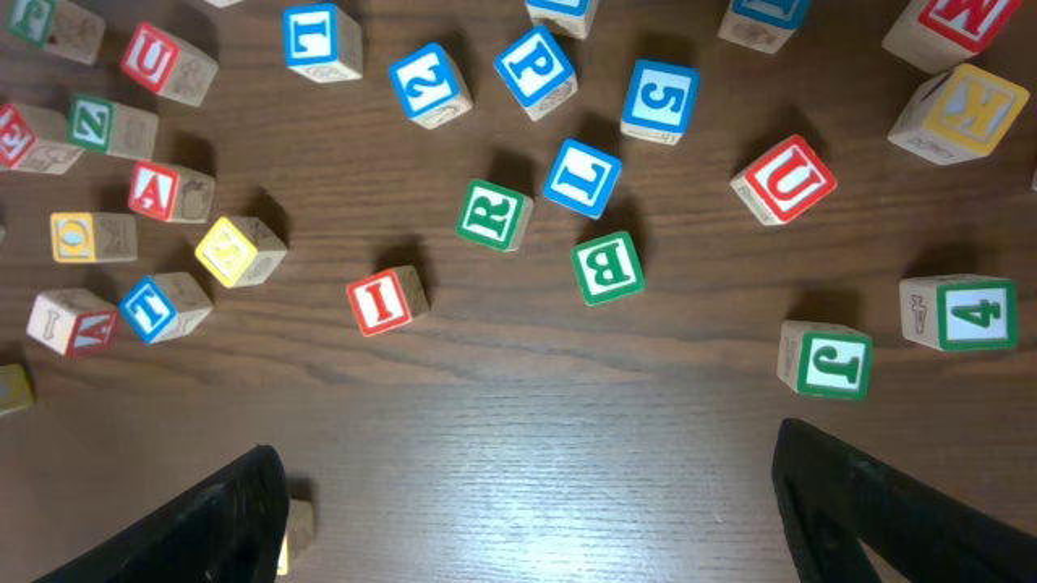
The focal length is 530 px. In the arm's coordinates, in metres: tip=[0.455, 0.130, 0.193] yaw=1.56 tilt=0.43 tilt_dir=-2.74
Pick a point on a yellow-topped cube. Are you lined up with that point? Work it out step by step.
Yellow-topped cube: at (238, 251)
Where the gripper would land: (581, 338)
Error right in the image ~ -0.188 m
Error up in the image ~ 0.047 m
Image right, in the arm's axes = (cos(yaw), sin(yaw)) = (cos(1.56), sin(1.56)) = (0.011, 1.000)
Image up, in the arm's axes = (-sin(yaw), cos(yaw)) = (-1.000, 0.011)
Move = error right * image right + error up * image up = -0.188 * (0.011, 1.000) + 0.047 * (-1.000, 0.011) = (-0.049, -0.187) m
New position = tip + move = (0.455, 0.130) + (-0.049, -0.187) = (0.406, -0.057) m
Length of the move = sqrt((-0.049)**2 + (-0.187)**2) = 0.193 m
Lined up (within 0.02 m)? 0.193 >= 0.02, so no
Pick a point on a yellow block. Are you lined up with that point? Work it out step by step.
Yellow block: at (974, 114)
Where the gripper would land: (581, 338)
Error right in the image ~ 0.168 m
Error up in the image ~ 0.105 m
Image right, in the arm's axes = (cos(yaw), sin(yaw)) = (cos(1.56), sin(1.56)) = (0.011, 1.000)
Image up, in the arm's axes = (-sin(yaw), cos(yaw)) = (-1.000, 0.011)
Move = error right * image right + error up * image up = 0.168 * (0.011, 1.000) + 0.105 * (-1.000, 0.011) = (-0.103, 0.169) m
New position = tip + move = (0.455, 0.130) + (-0.103, 0.169) = (0.352, 0.299) m
Length of the move = sqrt((-0.103)**2 + 0.169**2) = 0.198 m
Lined up (within 0.02 m)? 0.198 >= 0.02, so no
